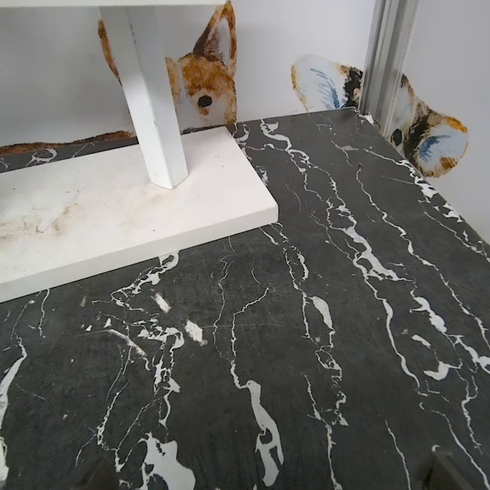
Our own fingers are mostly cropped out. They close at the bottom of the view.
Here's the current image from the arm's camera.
What distance lies between the stand at 45,233 and the tips of the gripper? -> 0.258 m.
